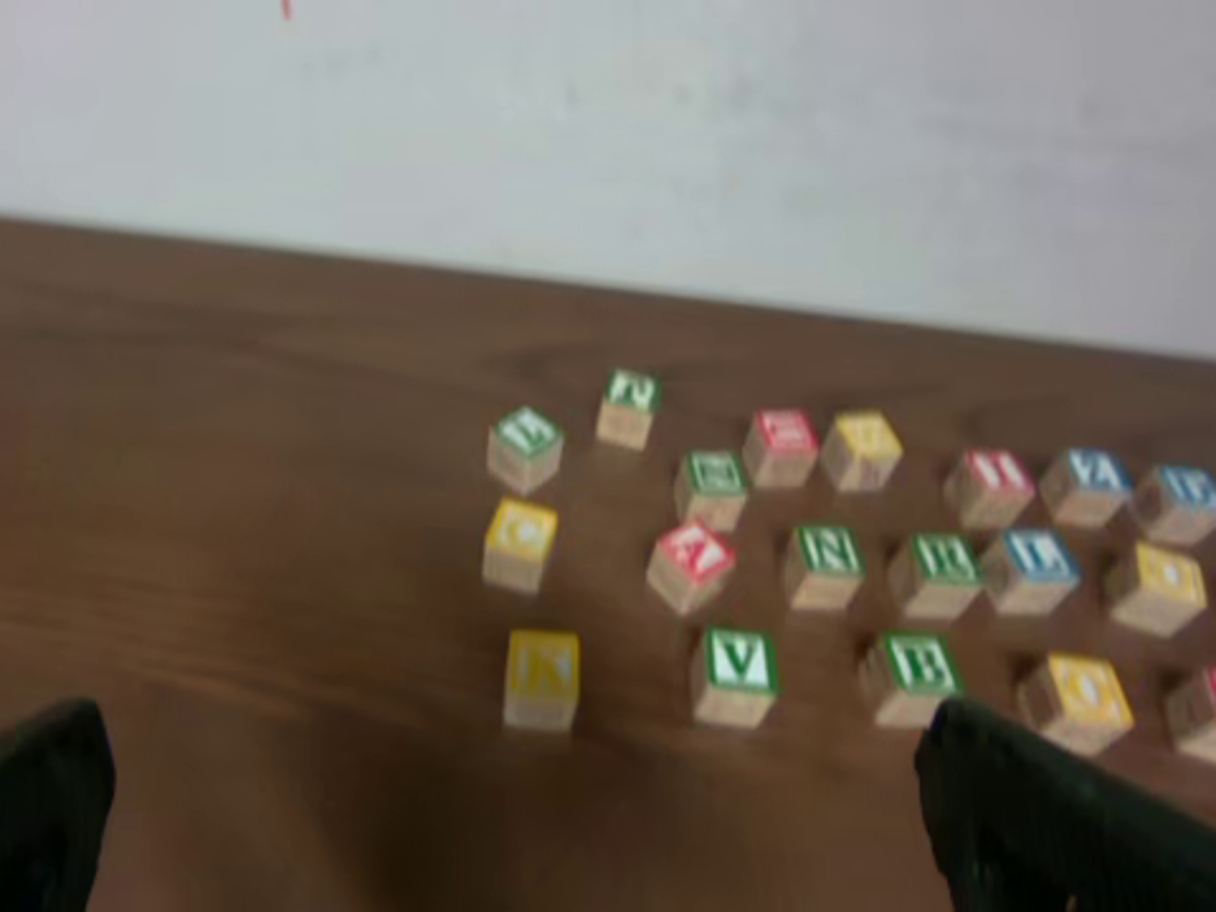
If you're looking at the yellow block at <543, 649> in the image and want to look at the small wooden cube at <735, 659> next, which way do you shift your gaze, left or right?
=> Right
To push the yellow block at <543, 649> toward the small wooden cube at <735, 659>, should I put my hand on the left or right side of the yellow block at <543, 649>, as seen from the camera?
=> Left
